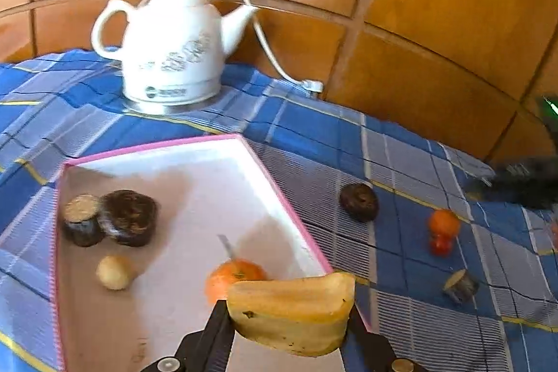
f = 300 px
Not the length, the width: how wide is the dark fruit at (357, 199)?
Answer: 4.6 cm
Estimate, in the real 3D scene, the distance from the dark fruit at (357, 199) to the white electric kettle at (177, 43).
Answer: 28.7 cm
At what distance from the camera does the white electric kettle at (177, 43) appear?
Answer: 29.9 cm
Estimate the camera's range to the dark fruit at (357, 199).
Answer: 29.8 cm
